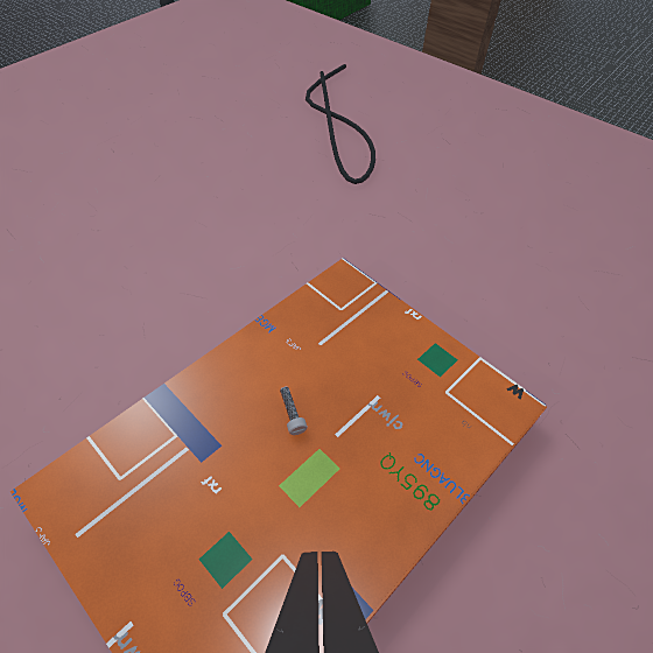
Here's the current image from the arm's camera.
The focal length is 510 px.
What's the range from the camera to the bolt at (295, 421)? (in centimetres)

~25.2 cm

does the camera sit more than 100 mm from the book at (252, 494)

yes

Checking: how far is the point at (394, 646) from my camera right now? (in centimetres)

~22.2 cm

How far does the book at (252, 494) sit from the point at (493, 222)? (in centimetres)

~27.4 cm

